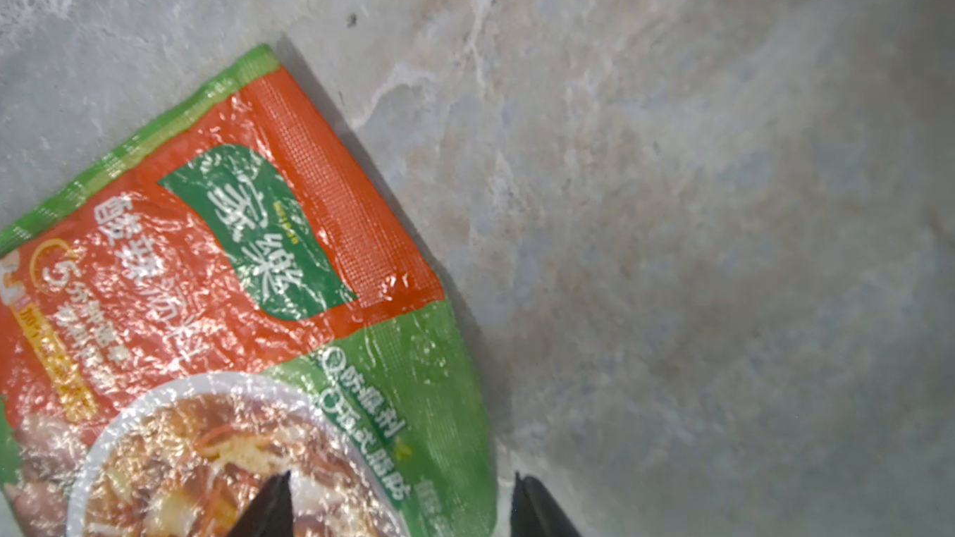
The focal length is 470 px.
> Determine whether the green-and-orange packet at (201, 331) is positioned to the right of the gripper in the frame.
No.
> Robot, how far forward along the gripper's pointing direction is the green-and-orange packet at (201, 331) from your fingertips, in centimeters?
2.9 centimeters.
